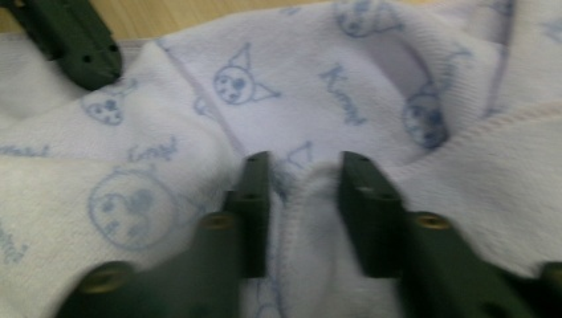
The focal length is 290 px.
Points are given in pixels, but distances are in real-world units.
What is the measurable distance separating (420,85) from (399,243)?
68 mm

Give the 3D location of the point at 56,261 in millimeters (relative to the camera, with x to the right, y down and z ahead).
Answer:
(-63, 29, 80)

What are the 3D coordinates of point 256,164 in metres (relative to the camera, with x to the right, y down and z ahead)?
(-0.008, 0.002, 0.092)

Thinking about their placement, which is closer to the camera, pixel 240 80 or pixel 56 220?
pixel 56 220

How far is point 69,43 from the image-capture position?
0.403 ft

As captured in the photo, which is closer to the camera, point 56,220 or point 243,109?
point 56,220

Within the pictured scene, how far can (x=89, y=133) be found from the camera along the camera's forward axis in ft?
0.319

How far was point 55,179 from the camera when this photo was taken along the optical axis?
8.7 cm

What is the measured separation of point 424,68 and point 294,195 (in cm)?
7.0

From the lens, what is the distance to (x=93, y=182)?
88 millimetres

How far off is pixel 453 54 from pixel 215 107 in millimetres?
91

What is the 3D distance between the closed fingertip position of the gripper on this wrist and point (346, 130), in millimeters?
24

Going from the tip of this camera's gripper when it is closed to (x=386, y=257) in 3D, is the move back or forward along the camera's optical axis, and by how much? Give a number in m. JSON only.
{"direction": "back", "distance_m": 0.037}

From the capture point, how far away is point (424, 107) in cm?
11.2

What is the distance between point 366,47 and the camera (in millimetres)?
113

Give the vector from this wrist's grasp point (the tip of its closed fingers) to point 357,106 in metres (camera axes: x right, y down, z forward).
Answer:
(0.021, -0.027, 0.000)

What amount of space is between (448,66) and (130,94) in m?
0.118

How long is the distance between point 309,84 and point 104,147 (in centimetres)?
7.7

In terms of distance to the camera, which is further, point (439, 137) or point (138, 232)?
point (439, 137)

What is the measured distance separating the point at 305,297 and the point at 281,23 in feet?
0.325

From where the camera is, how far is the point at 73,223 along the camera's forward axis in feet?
0.273

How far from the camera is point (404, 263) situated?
69mm

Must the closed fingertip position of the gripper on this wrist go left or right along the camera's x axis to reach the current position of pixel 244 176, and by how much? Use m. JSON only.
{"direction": "left", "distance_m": 0.019}

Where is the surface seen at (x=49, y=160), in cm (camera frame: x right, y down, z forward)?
(-7.3, 0.1, 9.0)

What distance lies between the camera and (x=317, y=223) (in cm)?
9.7
